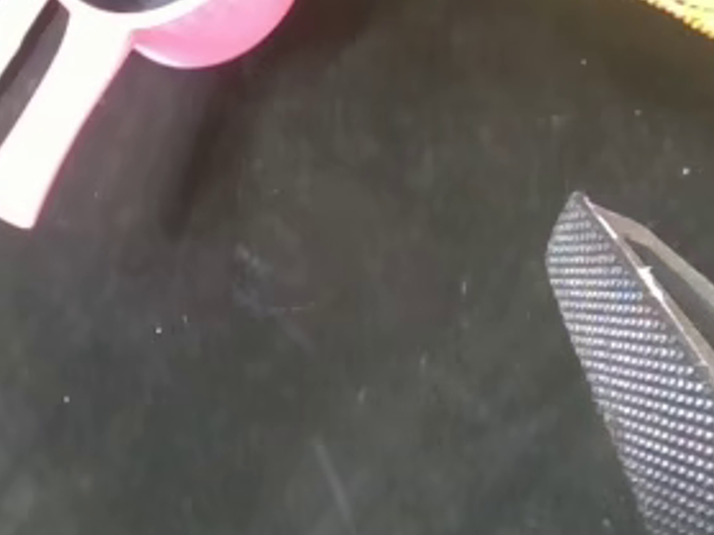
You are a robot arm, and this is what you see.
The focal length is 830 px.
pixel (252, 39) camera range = 30.4 centimetres
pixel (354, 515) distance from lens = 27.8 centimetres
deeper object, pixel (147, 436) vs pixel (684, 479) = pixel (147, 436)
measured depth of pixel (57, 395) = 30.7 centimetres
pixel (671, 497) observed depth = 10.4 centimetres
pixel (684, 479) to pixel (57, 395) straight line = 25.6 centimetres
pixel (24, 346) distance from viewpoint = 31.2 centimetres
